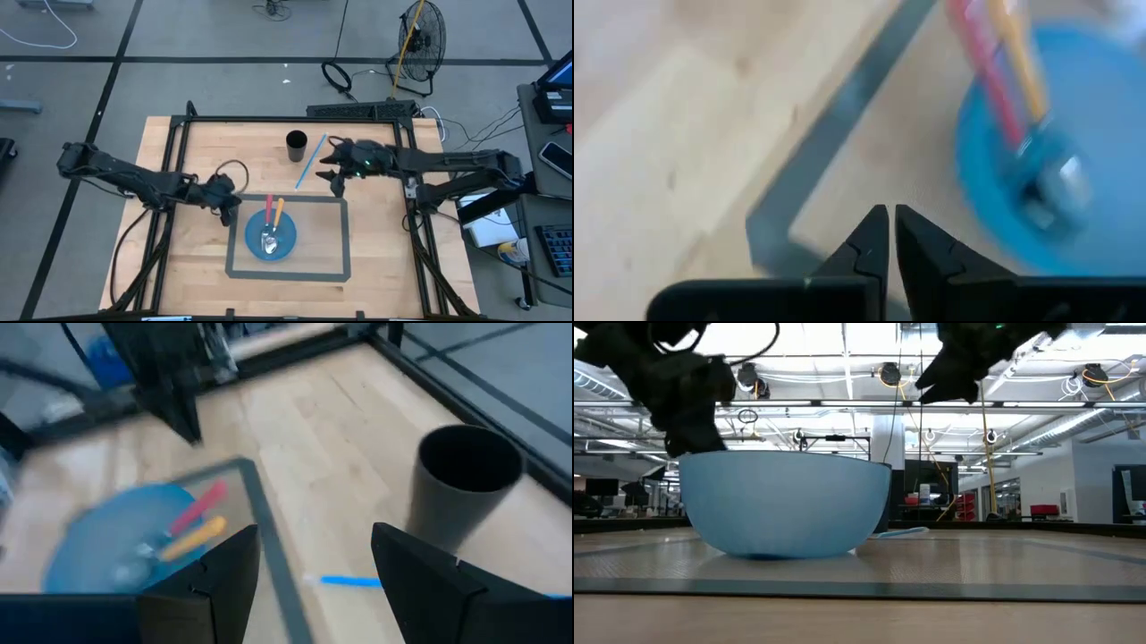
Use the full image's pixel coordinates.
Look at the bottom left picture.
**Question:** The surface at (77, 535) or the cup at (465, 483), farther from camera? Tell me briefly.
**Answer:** The surface at (77, 535).

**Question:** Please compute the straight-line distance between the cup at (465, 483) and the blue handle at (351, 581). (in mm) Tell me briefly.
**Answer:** Roughly 151 millimeters.

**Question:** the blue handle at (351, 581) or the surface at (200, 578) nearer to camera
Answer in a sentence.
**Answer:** That would be the surface at (200, 578).

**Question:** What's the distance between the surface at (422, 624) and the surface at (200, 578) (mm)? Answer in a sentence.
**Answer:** My estimate is 57 millimeters.

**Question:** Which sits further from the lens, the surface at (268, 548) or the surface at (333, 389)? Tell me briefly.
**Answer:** Farther: the surface at (333, 389)

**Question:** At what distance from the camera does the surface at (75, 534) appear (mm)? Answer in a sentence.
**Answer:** It's roughly 334 millimeters from the lens.

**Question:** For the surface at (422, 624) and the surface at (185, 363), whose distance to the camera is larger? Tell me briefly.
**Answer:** The surface at (185, 363), I'd say.

